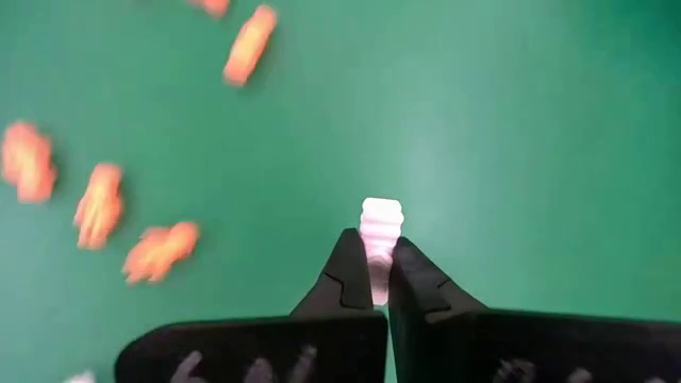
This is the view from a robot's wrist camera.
* **the point at (316, 42) depth estimate (inches):** 8.4
* **the point at (614, 279) depth estimate (inches):** 7.6
* **the point at (641, 229) depth estimate (inches):** 7.7
* **the point at (52, 65) depth estimate (inches):** 8.1
* **the point at (516, 284) depth estimate (inches):** 7.6
* **the point at (220, 170) depth estimate (inches):** 8.0
